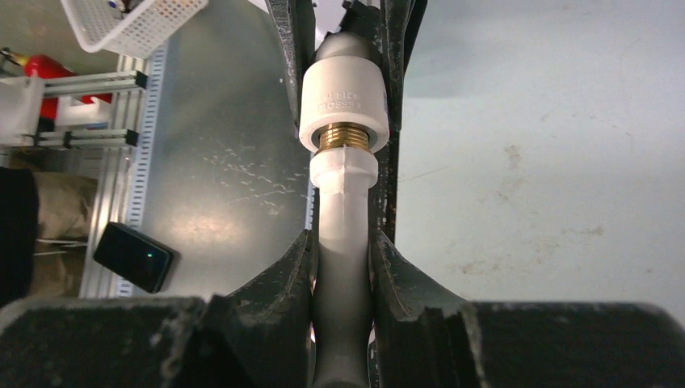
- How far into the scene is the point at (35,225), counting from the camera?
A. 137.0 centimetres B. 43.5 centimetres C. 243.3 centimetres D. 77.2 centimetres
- D.
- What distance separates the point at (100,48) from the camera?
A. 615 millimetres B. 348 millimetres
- A.
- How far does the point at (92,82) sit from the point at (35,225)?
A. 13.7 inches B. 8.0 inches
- A.
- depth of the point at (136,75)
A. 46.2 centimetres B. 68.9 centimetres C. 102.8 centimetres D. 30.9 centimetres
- B.
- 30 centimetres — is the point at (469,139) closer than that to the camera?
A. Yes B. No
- B.
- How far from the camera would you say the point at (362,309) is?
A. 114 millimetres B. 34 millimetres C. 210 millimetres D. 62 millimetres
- A.
